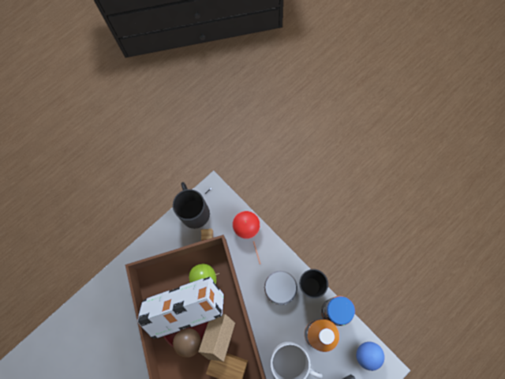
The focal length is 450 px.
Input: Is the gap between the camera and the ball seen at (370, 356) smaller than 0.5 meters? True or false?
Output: false
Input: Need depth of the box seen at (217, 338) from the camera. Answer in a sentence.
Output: In camera coordinates, the box seen at (217, 338) has a depth of 1.022 meters.
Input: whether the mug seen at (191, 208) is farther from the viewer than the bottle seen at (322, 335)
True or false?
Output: true
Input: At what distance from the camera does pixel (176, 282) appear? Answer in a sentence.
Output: Pixel (176, 282) sits 1.178 meters from the camera.
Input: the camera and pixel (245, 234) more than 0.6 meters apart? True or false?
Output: true
